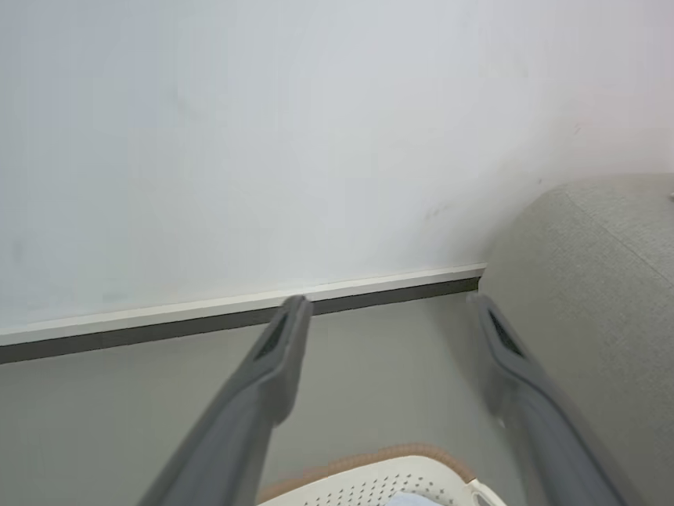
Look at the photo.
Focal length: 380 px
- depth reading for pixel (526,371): 2.9 inches
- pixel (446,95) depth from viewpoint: 20.2 inches
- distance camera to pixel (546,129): 23.2 inches
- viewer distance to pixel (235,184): 20.3 inches
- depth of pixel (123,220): 19.9 inches
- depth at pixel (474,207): 25.9 inches
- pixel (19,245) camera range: 19.3 inches
